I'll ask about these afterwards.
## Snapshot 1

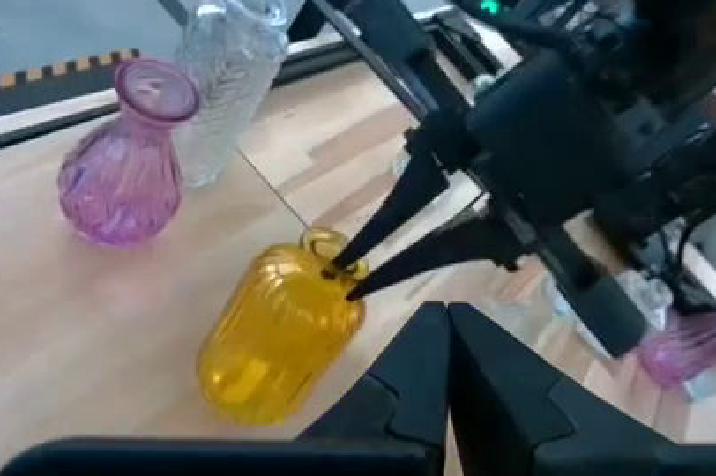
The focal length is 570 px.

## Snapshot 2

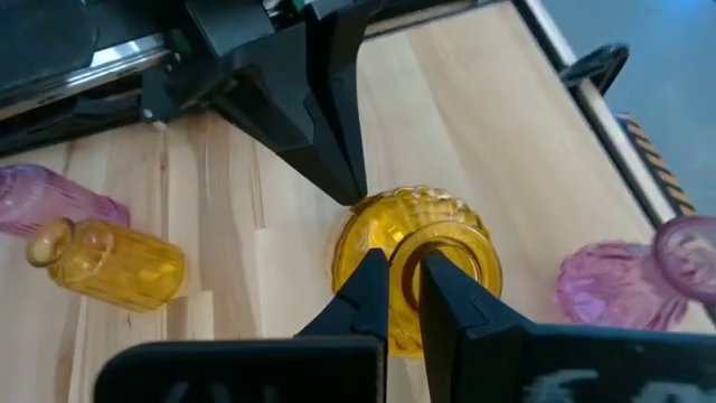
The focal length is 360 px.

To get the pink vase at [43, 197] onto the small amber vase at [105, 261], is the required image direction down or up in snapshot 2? down
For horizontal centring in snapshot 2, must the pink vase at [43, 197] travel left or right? right
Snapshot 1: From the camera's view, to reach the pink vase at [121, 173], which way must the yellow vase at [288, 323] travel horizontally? left
